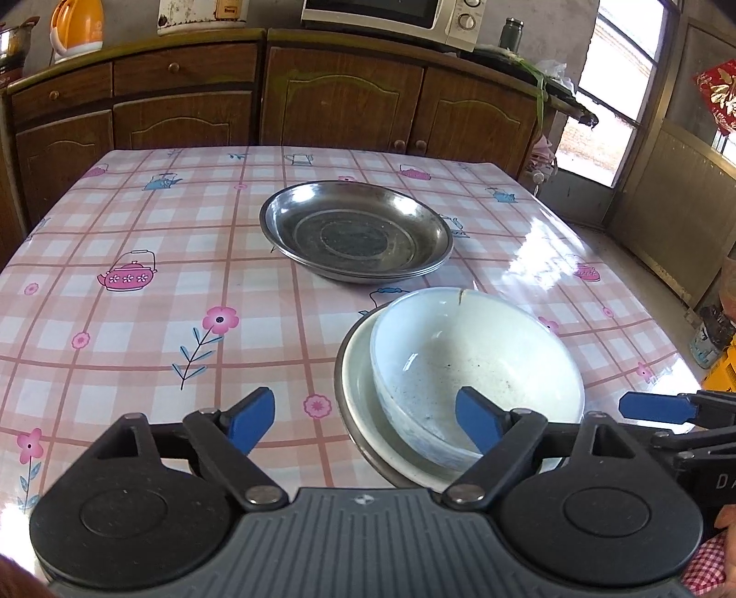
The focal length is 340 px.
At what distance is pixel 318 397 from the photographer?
8.58 inches

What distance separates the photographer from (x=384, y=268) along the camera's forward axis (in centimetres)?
32.4

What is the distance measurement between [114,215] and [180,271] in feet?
0.547

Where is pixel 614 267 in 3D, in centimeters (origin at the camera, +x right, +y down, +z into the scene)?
(132.4, -24.6, 147.5)

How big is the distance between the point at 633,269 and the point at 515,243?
173.7cm

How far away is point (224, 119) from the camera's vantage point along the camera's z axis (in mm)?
618

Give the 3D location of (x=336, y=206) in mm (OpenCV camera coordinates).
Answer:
(-36, -127, 392)

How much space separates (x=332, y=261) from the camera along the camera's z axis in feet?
1.046

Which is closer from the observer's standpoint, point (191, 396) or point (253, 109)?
point (191, 396)

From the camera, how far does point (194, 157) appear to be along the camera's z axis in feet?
1.555

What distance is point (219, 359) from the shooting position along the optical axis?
0.225 metres

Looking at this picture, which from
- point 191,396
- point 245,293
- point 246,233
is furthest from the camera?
point 246,233

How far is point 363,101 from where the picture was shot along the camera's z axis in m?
0.652

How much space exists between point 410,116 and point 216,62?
0.454 metres

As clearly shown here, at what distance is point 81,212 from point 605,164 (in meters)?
2.347

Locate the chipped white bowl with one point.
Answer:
(476, 364)

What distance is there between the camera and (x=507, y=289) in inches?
13.59

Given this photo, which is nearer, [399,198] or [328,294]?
[328,294]
